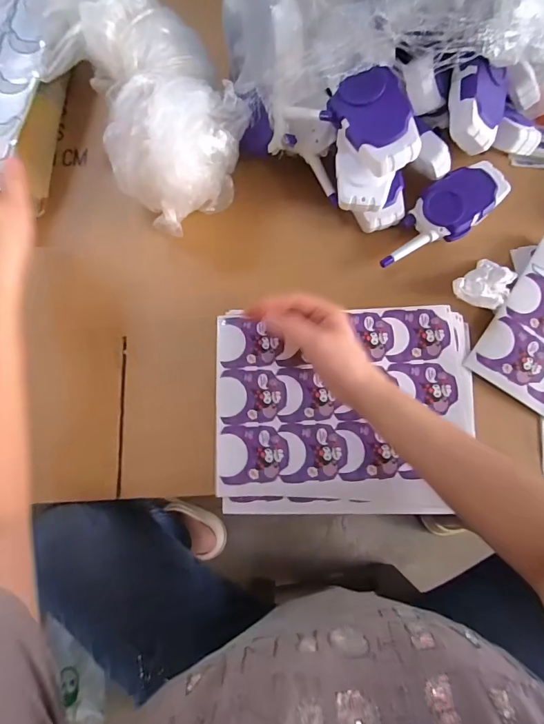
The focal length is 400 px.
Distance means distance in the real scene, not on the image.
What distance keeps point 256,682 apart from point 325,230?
1.392 ft

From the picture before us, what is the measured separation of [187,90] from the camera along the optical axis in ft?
1.27

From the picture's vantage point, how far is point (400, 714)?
0.20 meters

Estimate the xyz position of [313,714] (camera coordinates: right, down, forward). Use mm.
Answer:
(21, 176, 197)

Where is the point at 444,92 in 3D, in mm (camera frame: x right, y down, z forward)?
(181, -283, 414)

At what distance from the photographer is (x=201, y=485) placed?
1.456 feet

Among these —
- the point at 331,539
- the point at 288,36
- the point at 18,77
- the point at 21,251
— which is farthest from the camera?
the point at 331,539

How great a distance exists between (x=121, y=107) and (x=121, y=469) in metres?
0.38

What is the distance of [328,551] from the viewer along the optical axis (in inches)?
31.16

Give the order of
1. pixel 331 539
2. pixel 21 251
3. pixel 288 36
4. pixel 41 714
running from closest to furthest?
pixel 41 714, pixel 21 251, pixel 288 36, pixel 331 539

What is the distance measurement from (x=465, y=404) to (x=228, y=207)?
1.157 ft

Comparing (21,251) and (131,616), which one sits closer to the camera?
(21,251)

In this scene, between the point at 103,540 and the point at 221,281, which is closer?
the point at 103,540

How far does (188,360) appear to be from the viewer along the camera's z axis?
0.47m

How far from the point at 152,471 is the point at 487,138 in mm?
499

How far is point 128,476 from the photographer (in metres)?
0.42

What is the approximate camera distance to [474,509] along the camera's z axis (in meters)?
0.32

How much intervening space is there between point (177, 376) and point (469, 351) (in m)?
0.33

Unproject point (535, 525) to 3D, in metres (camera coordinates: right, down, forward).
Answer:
(0.192, 0.119, 0.287)

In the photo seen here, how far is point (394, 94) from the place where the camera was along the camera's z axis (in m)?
0.37

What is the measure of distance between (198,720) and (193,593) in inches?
9.44

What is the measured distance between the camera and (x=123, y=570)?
401 millimetres

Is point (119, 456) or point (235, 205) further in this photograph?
point (235, 205)
